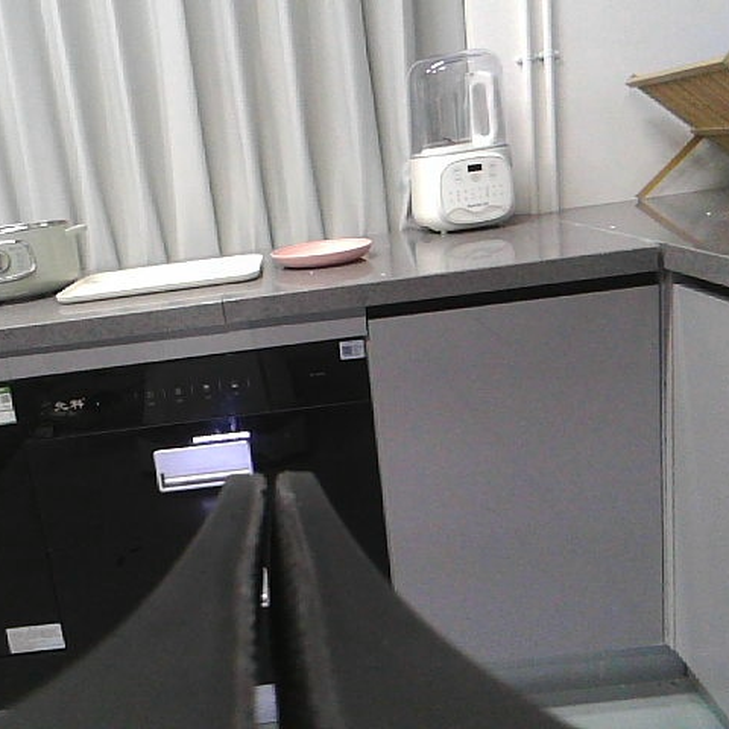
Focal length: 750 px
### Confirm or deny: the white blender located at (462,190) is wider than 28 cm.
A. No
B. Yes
A

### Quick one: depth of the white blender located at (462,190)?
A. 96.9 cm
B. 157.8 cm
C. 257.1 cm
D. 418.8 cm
B

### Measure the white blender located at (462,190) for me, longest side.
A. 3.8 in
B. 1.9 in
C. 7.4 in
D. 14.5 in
D

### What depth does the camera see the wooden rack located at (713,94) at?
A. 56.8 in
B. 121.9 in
A

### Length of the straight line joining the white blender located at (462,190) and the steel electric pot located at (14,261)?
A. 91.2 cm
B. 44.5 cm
A

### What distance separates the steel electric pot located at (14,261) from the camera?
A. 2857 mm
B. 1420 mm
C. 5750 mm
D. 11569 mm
B

